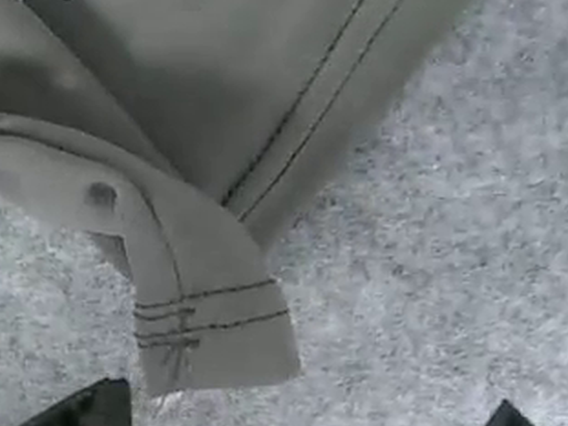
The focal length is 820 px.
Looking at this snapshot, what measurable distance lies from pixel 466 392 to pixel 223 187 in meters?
0.088

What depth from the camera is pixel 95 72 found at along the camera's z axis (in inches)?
7.45

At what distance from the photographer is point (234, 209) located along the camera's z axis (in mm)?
203

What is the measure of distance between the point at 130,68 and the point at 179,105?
1.4 cm

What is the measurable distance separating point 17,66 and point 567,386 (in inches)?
6.43

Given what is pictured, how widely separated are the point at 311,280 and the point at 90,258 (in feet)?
0.186

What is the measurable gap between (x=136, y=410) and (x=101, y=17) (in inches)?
4.16

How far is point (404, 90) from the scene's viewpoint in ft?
0.645

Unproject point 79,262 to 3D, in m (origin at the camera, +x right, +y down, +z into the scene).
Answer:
(-0.052, 0.012, 0.206)

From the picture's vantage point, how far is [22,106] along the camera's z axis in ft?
0.586

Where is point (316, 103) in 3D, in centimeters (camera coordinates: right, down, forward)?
(0.7, -2.5, 19.6)

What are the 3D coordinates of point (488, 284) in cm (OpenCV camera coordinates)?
(5.2, 1.8, 21.6)

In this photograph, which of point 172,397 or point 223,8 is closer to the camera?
point 223,8

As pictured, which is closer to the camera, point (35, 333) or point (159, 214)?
point (159, 214)

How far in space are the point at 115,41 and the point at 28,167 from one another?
4.1 cm

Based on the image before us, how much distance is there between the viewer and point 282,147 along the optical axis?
0.199 metres

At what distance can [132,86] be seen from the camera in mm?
191

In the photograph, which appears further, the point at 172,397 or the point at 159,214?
the point at 172,397

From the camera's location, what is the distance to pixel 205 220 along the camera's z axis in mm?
168

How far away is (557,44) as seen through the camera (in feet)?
0.644

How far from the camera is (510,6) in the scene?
7.57 inches
